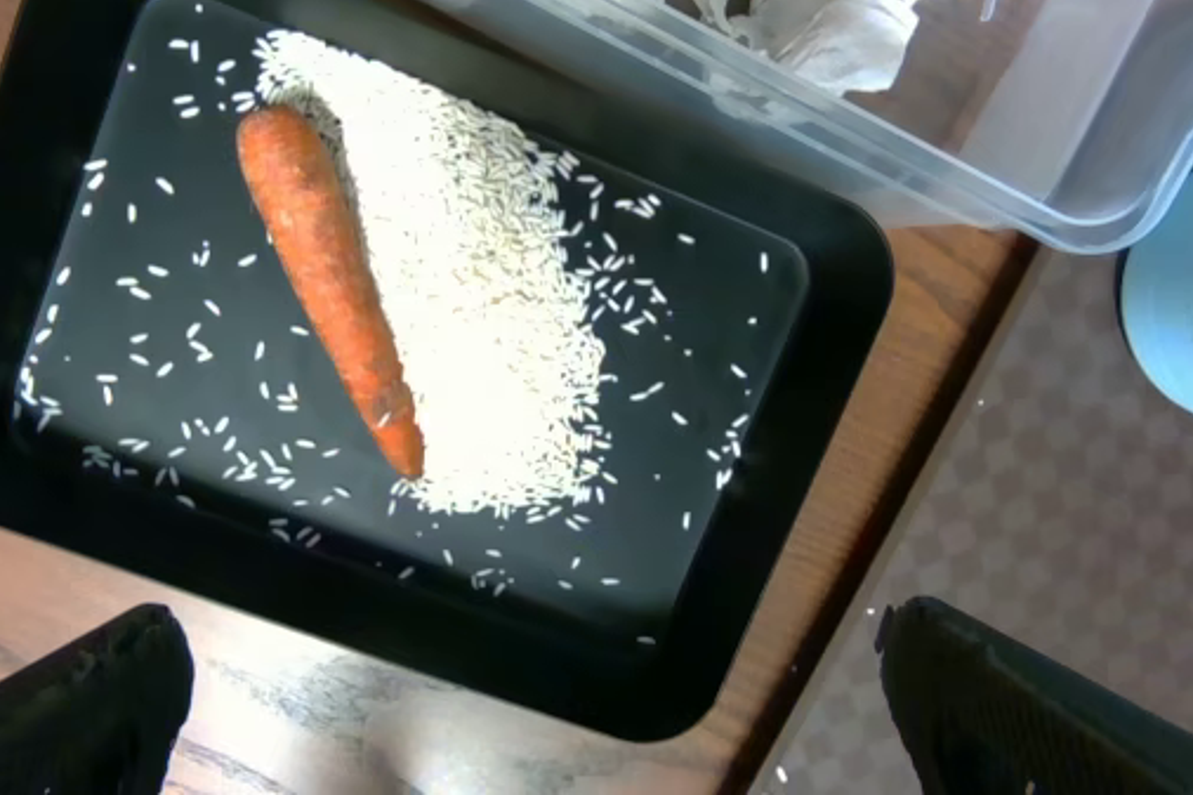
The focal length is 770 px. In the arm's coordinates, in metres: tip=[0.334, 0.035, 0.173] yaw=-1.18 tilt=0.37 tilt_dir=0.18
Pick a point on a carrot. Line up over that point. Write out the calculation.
Carrot: pixel (291, 173)
Spot straight below the gripper: (485, 420)
Error right in the picture ≈ -0.061 m
Error up in the picture ≈ 0.080 m
Picture right, in the arm's axes = (cos(yaw), sin(yaw)) = (cos(-1.18), sin(-1.18)) = (0.381, -0.925)
Picture up, in the arm's axes = (-sin(yaw), cos(yaw)) = (0.925, 0.381)
Move = error right * picture right + error up * picture up = -0.061 * (0.381, -0.925) + 0.080 * (0.925, 0.381) = (0.051, 0.087) m
New position = tip + move = (0.334, 0.035) + (0.051, 0.087) = (0.385, 0.122) m
Distance to move = sqrt(0.051^2 + 0.087^2) = 0.101 m
Lined up to begin with (within 0.02 m)? 0.101 >= 0.02, so no
